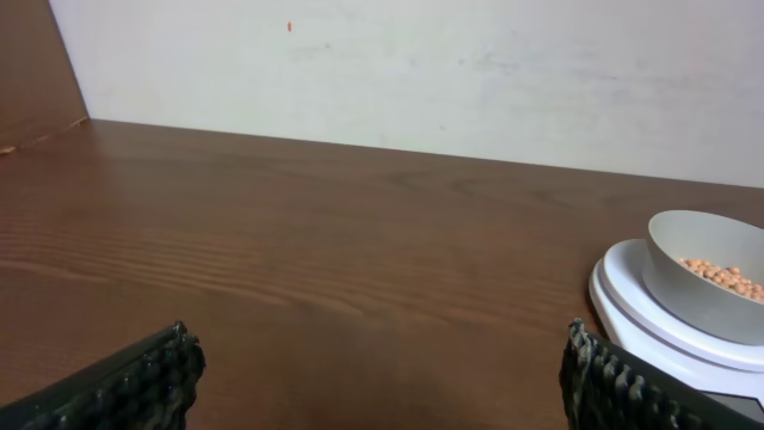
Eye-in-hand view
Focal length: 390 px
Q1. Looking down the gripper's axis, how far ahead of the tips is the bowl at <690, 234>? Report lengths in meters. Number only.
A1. 0.219

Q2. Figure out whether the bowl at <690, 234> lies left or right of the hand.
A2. right

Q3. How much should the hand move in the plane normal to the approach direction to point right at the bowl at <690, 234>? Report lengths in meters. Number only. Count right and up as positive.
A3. (0.263, -0.088)

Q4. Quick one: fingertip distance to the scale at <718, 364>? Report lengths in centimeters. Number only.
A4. 29.8

